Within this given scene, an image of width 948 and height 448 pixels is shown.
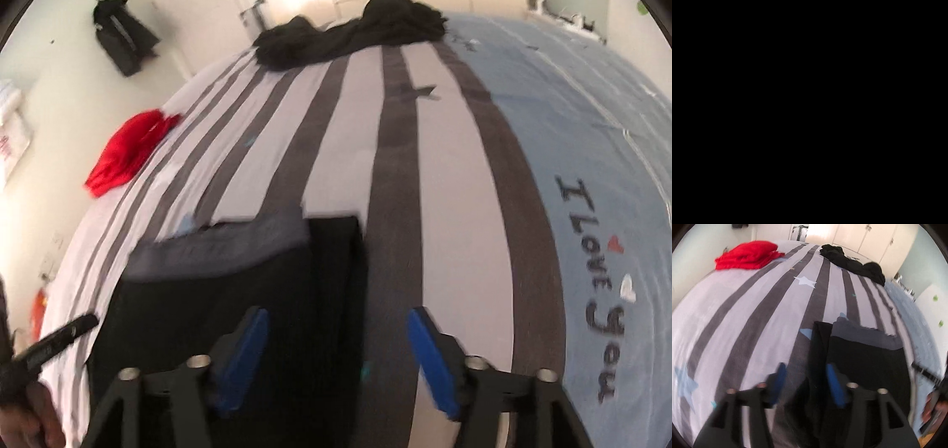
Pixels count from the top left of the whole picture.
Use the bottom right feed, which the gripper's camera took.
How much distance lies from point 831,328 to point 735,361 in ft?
0.570

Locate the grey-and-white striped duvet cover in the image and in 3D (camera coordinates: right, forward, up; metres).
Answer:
(749, 320), at (-0.114, 0.188, 0.033)

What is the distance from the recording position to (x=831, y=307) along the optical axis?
10.03 inches

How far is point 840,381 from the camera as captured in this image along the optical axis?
0.080 metres

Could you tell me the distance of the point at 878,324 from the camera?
27.0 centimetres

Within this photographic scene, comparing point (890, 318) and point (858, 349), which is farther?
point (890, 318)

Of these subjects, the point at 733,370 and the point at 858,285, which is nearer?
the point at 733,370

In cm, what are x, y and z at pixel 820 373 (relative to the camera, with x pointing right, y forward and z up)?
(2.0, 15.3, -5.5)

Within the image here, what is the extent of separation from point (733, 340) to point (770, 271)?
275 millimetres

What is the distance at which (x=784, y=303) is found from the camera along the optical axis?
0.227 meters

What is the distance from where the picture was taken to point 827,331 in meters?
0.179

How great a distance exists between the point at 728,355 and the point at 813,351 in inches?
5.89

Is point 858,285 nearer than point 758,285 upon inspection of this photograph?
No

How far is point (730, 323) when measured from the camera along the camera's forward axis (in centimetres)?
17.5

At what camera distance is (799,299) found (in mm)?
244

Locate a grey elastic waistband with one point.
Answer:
[867, 337]

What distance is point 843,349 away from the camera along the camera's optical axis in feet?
0.519

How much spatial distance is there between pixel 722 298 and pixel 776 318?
0.179m

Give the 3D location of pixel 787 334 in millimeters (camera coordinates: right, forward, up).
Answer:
(-35, 189, 5)
